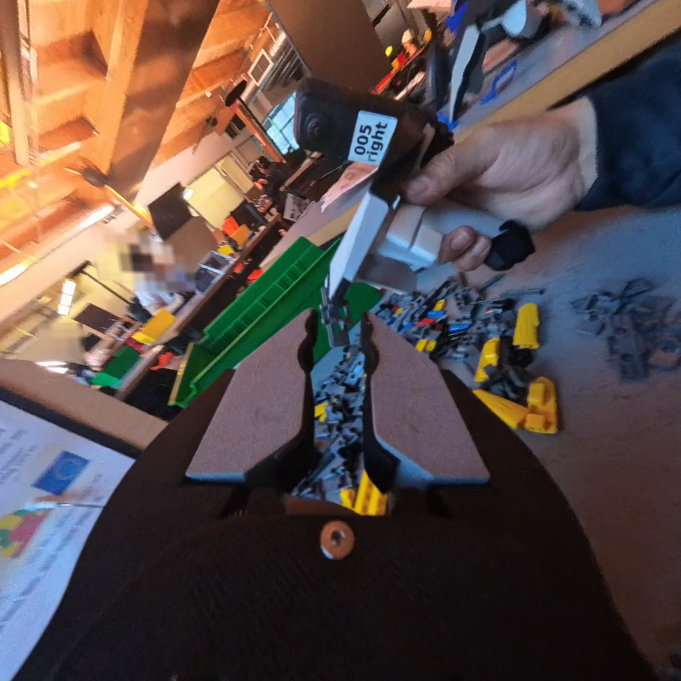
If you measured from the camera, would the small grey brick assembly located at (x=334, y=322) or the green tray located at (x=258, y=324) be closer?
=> The small grey brick assembly
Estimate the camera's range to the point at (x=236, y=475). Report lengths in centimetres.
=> 6.4 cm
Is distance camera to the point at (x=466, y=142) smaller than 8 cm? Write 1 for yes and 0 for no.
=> 0
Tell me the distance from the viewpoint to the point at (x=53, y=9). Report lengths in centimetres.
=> 290.2 cm
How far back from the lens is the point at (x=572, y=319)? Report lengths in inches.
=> 7.9 in
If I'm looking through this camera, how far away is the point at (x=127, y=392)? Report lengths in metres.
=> 1.332 m
